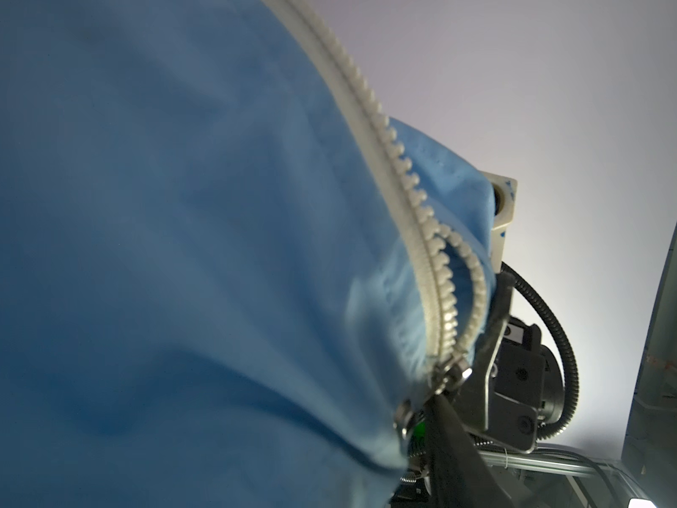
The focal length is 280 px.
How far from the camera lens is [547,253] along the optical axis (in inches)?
23.97

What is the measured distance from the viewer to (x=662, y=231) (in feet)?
1.804

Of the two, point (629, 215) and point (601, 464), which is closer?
point (629, 215)

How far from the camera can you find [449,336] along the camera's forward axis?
0.072m

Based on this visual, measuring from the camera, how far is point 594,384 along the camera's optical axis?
2.132ft

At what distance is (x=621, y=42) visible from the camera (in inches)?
19.25

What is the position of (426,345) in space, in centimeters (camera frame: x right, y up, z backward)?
(2.3, -2.2, -7.2)

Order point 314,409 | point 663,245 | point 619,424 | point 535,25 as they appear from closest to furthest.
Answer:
point 314,409, point 535,25, point 663,245, point 619,424

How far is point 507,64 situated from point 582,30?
0.466 feet

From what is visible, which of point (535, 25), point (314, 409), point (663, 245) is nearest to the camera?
point (314, 409)

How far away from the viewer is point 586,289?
1.996 ft

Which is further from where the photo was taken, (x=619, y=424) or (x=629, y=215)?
(x=619, y=424)

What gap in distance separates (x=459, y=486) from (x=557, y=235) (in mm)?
708

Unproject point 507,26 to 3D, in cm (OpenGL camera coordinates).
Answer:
(33.5, 41.9, -52.5)

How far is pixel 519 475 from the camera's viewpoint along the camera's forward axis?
719 mm

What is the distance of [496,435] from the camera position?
11.7 cm

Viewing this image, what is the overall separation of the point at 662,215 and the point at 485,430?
2.562ft

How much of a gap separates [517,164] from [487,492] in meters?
0.669

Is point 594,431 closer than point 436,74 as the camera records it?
No

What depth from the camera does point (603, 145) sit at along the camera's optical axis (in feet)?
1.759

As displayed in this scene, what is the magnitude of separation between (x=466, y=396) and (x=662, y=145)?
780 mm

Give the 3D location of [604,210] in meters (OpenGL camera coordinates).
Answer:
(0.581, 0.089, -0.563)

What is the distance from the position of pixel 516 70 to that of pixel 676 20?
28.6 cm
